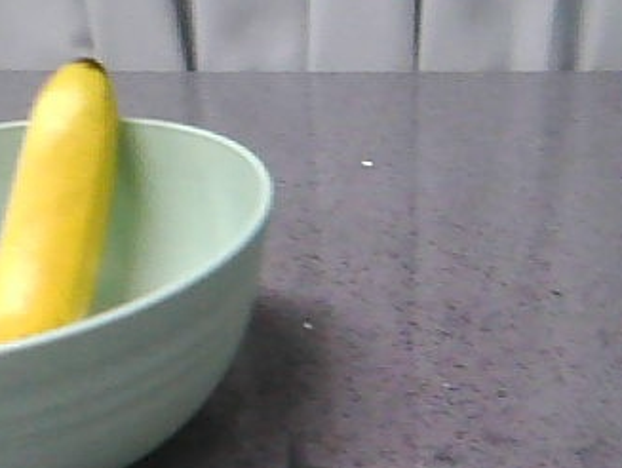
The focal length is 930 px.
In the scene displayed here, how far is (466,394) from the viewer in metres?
0.375

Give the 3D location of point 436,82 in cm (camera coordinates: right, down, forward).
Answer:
(9.7, -11.7, 74.4)

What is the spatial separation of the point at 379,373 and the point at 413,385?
16 mm

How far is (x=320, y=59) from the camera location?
2.609ft

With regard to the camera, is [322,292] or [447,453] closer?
[447,453]

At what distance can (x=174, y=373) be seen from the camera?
0.284 metres

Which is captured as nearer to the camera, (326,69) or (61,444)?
(61,444)

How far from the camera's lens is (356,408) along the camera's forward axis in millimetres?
370

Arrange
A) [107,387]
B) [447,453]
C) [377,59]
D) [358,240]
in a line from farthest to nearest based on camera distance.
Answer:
[377,59]
[358,240]
[447,453]
[107,387]

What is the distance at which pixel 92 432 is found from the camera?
27.3 centimetres

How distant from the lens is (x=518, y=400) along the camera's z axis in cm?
37.1

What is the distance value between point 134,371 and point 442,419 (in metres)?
0.142

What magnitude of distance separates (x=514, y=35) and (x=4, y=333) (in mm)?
532

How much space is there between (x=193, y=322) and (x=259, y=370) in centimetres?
12.2

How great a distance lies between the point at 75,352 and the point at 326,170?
361mm

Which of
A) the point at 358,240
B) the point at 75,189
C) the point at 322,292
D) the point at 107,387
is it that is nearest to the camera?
the point at 107,387

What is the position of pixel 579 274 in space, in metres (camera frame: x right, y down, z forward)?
(0.129, 0.020, 0.459)

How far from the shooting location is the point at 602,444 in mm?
345

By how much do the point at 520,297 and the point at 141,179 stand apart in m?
0.183

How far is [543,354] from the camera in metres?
0.399

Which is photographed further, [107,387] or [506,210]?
[506,210]

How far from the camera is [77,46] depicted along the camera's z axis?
837 mm

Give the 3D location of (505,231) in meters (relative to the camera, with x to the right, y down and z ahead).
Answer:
(0.103, -0.001, 0.506)
